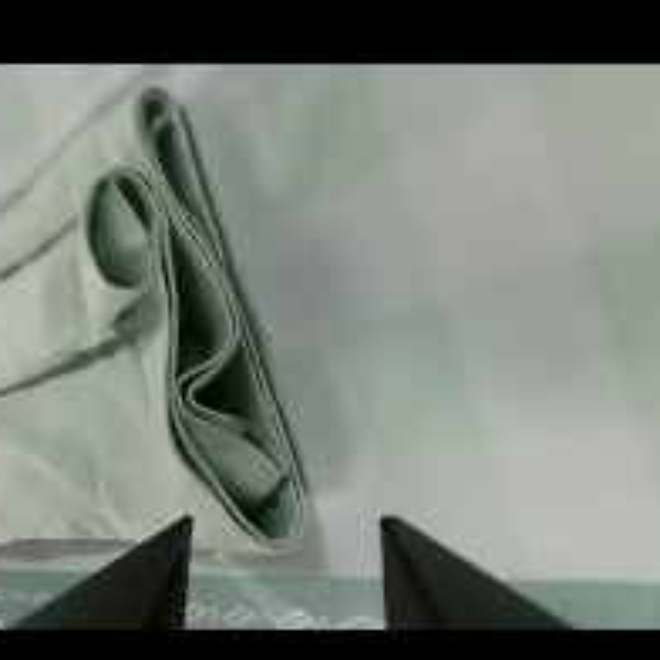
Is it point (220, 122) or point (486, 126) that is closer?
point (486, 126)

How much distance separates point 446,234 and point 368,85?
0.045 m

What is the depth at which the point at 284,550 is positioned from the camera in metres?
0.270

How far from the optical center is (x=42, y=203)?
0.325m

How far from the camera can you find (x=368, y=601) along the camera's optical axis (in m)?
0.258

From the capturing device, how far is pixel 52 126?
314mm

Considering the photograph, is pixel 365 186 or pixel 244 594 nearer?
pixel 365 186

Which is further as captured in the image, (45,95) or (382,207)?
(45,95)

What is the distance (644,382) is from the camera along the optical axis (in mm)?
179

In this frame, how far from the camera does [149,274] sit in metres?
0.260

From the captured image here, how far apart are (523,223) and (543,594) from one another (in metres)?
0.099

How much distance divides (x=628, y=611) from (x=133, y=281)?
0.182 meters

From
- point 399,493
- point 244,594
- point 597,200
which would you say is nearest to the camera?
point 597,200

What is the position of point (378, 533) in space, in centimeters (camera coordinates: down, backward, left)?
(6.6, -24.6, -1.6)

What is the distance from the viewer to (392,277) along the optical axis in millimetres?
220

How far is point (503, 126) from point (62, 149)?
19.4 cm

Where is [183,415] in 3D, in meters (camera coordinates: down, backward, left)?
(0.029, -0.257, 0.050)

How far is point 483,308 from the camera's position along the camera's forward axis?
0.665 feet

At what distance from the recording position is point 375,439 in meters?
0.237

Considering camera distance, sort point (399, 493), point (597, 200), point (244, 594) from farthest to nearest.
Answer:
1. point (244, 594)
2. point (399, 493)
3. point (597, 200)

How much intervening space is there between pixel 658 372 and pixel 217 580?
0.688ft

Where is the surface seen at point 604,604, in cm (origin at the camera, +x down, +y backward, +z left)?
(7.0, -19.7, -7.0)
